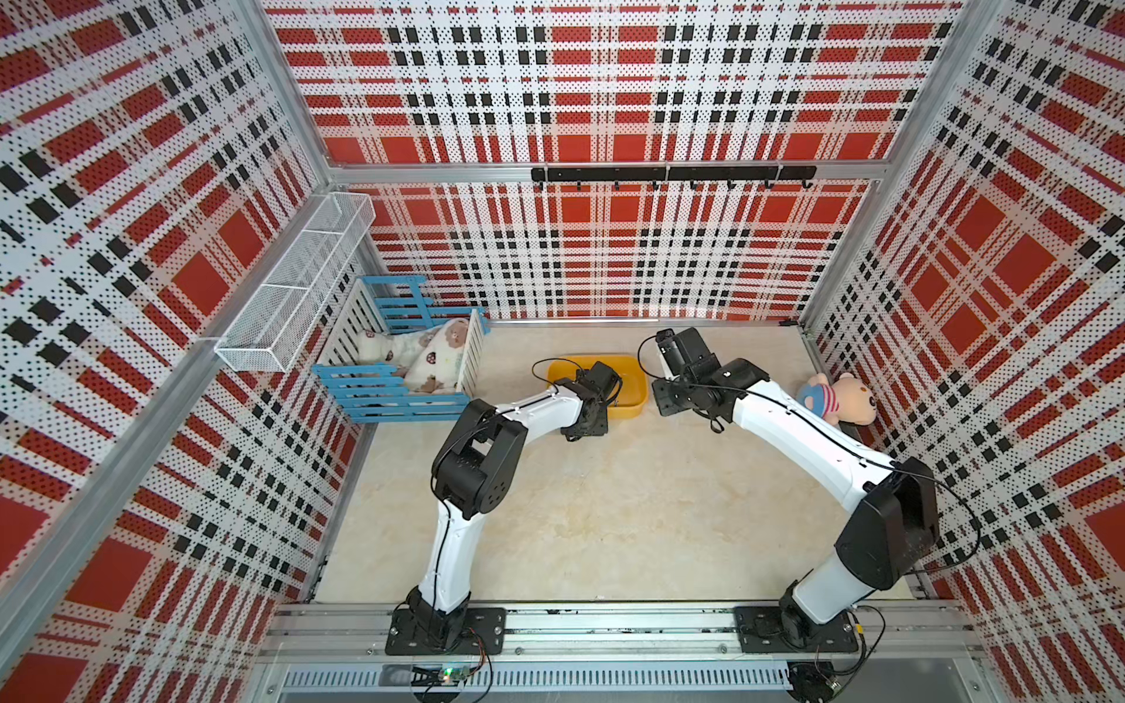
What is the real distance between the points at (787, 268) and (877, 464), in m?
0.81
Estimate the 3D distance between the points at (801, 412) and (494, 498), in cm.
40.3
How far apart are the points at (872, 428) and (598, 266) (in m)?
0.78
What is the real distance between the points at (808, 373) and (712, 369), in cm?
63.4
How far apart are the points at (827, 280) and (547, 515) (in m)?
0.93
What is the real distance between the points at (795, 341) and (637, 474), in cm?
62.1
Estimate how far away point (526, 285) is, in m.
1.21
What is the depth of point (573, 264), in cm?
115.5
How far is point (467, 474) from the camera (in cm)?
55.7
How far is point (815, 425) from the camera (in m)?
0.51
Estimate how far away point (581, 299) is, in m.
1.25
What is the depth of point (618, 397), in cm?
87.7
